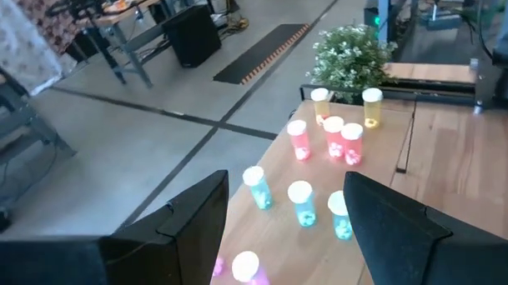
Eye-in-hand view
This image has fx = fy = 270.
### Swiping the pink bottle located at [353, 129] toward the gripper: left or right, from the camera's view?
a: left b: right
a

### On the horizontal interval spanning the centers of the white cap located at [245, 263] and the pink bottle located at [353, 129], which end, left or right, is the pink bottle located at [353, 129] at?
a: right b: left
a

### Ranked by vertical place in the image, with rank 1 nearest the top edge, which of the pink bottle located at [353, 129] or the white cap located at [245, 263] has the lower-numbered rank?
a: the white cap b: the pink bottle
b

